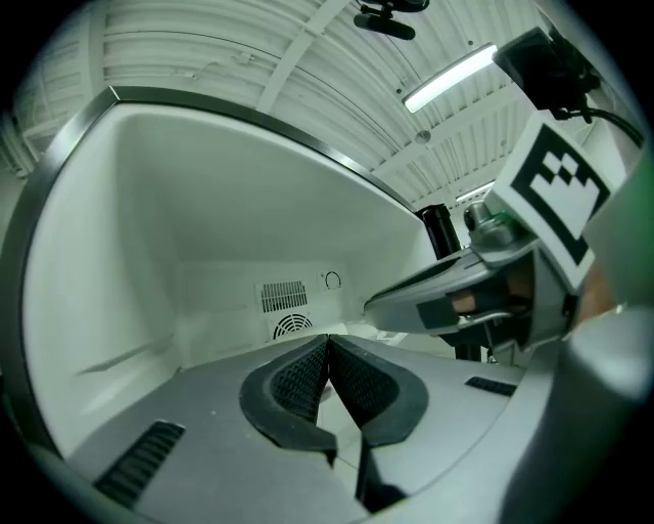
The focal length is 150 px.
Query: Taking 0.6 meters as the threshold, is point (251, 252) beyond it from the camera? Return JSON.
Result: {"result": false}
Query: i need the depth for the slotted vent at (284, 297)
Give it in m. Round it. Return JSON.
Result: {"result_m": 0.28}
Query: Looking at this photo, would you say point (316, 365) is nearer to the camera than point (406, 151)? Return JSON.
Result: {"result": true}
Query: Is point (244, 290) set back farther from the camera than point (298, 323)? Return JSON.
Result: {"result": false}
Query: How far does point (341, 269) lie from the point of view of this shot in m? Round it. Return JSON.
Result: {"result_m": 0.39}
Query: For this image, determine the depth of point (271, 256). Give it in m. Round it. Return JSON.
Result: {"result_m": 0.26}
